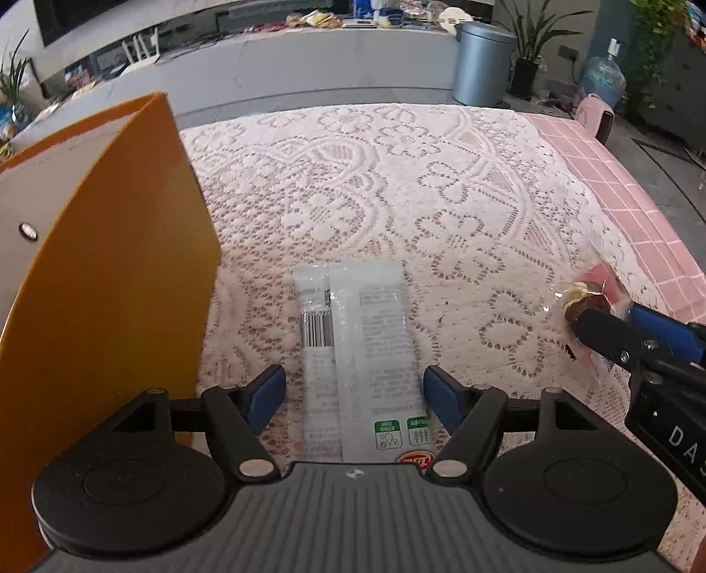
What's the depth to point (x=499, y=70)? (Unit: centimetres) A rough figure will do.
107 centimetres
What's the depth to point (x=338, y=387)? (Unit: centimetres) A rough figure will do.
15 centimetres
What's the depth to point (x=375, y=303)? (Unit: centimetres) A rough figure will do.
17 centimetres
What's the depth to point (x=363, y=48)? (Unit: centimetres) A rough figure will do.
114 centimetres
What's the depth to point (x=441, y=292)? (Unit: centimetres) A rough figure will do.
19 centimetres
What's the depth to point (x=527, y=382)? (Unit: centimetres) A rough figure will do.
16 centimetres
